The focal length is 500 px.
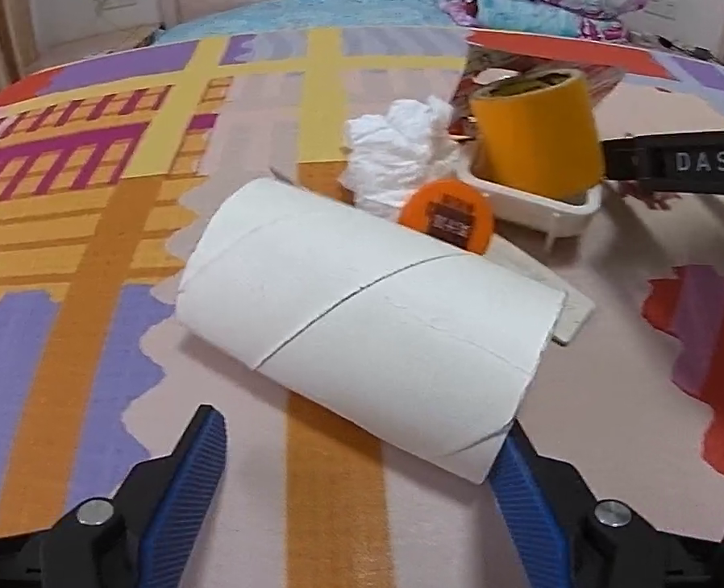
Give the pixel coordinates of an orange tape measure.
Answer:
(447, 226)

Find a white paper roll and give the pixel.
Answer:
(374, 337)

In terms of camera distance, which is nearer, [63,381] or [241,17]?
[63,381]

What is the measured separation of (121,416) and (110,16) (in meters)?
2.08

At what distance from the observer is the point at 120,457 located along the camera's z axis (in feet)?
0.40

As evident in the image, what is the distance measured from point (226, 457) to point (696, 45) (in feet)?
8.07

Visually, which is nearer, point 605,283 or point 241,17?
point 605,283

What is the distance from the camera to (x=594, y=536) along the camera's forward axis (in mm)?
69

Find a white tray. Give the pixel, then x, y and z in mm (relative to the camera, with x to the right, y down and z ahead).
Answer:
[543,206], at (63, -30, 162)

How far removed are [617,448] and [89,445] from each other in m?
0.15

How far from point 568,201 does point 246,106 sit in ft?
0.61

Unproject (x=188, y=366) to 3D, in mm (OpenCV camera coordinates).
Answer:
(-53, 22, 144)

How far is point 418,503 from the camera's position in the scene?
0.380 ft

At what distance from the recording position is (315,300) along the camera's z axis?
11.7 cm

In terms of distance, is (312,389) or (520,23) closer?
(312,389)

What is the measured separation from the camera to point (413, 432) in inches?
4.40

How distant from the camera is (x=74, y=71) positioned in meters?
0.34

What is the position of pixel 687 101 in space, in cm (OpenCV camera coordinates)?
(24.7, -14.6, 29.6)

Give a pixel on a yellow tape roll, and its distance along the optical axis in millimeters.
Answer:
[535,136], 159 millimeters

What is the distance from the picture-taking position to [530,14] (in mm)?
1249
